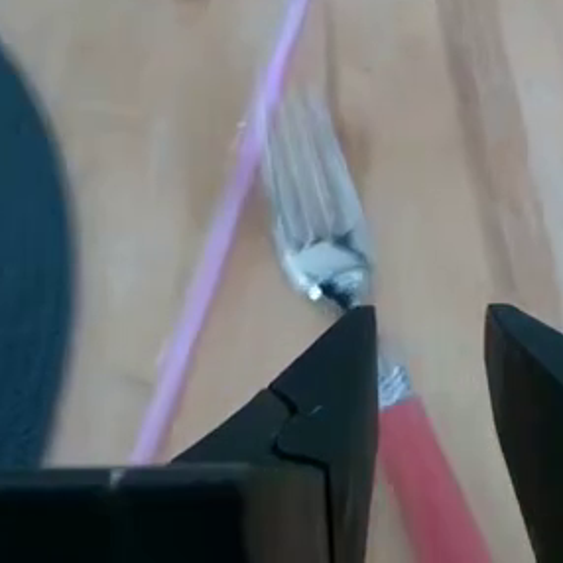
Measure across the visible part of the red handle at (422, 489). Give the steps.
True size ≈ 1.6 cm
Opposite edges: (396, 502), (453, 476)
Size in pixels = √((453 - 396)² + (502 - 476)²) = 63 px
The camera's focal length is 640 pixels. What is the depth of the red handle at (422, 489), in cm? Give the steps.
Depth = focal length × true size / size in pixels = 640 × 1.6 / 63 = 16.3 cm
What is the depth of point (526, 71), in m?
0.25
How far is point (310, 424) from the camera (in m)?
0.07
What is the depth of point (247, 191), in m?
0.21
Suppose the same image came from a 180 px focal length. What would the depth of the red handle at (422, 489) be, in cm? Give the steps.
Depth = focal length × true size / size in pixels = 180 × 1.6 / 63 = 4.6 cm
